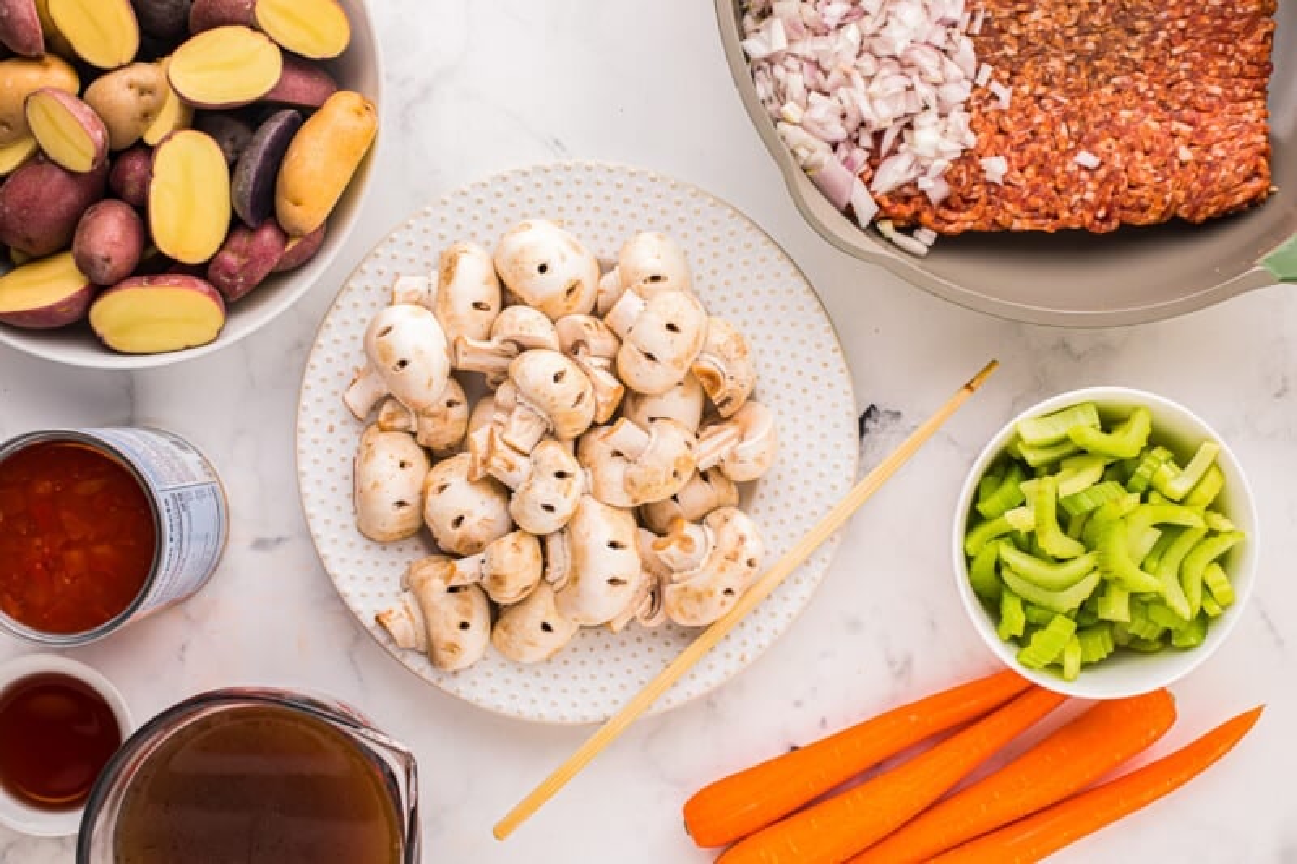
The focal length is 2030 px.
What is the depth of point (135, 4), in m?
0.755
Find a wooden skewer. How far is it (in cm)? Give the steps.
Pixel: (735, 613)
Opposite edges: (496, 837), (997, 365)
Span in pixels = √((997 - 496)² + (837 - 365)²) = 688 px
True span ≈ 27.3 cm
Distance from the camera = focal length · true span / span in pixels = 2030 · 27.3 / 688 = 80.6 cm
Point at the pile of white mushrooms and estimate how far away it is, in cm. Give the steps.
Pixel: (555, 444)
Opposite edges: (552, 655), (558, 227)
Span in pixels = √((558 - 552)² + (655 - 227)²) = 428 px
True span ≈ 16.5 cm
Distance from the camera = focal length · true span / span in pixels = 2030 · 16.5 / 428 = 78.3 cm
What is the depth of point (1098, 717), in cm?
82.8
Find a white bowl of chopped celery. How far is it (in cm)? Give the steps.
Pixel: (1104, 543)
Opposite edges: (1062, 689), (1150, 394)
Span in pixels = √((1150 - 1062)² + (689 - 394)²) = 308 px
True span ≈ 11.8 cm
Distance from the camera = focal length · true span / span in pixels = 2030 · 11.8 / 308 = 77.8 cm
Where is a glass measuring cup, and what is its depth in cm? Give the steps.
Pixel: (255, 785)
Opposite edges: (93, 791), (417, 778)
Span in pixels = √((417 - 93)² + (791 - 778)²) = 324 px
True span ≈ 11.9 cm
Distance from the camera = focal length · true span / span in pixels = 2030 · 11.9 / 324 = 74.6 cm
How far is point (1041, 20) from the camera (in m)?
0.782
